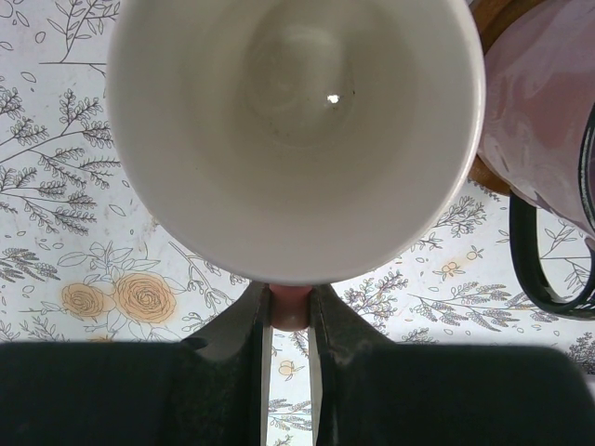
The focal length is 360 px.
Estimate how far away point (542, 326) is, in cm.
23.5
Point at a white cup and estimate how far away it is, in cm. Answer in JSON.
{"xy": [296, 137], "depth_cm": 12.6}
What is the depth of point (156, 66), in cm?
7.9
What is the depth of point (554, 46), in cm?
11.0
